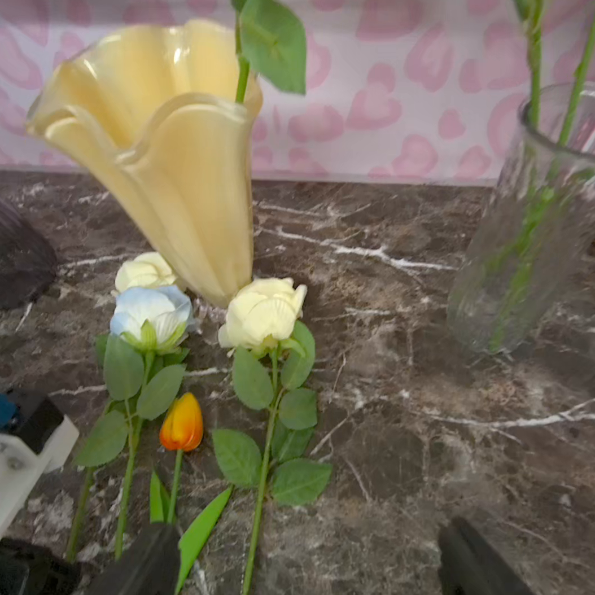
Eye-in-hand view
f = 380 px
Trading the positions of the bluish-white rose located at [153, 314] and the white rose located at [266, 305], which of them, the white rose located at [266, 305] or the bluish-white rose located at [153, 314], moves to the right? The bluish-white rose
Is it accurate to tell a viewer of this photo that the white rose located at [266, 305] sits on the left side of the bluish-white rose located at [153, 314]? No
Would swinging the camera right bring the cream-yellow vase closer to the middle of the image? No
